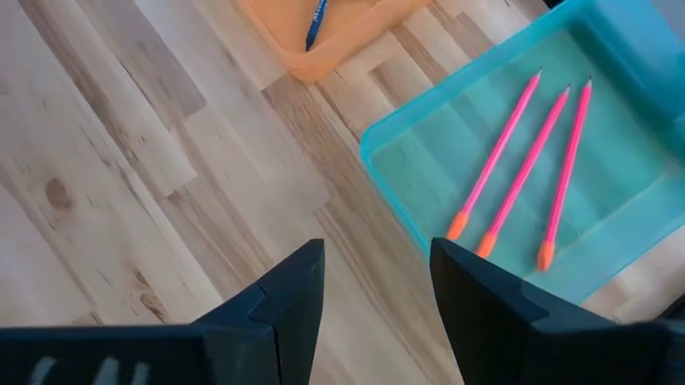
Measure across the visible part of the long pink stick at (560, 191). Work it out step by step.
Real span ≈ 18.2 cm
Opposite edges: (542, 269), (587, 82)
Span in the image = sqrt((587 - 542)^2 + (269 - 82)^2) = 192 px
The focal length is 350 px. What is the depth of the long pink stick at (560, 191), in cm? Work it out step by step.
Distance from the camera = focal length * real span / span in the image = 350 * 18.2 / 192 = 33.2 cm
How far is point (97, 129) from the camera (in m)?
0.312
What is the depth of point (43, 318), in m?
0.291
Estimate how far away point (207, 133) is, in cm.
31.5
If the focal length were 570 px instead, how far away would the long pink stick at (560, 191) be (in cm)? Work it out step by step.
Distance from the camera = focal length * real span / span in the image = 570 * 18.2 / 192 = 54.0 cm
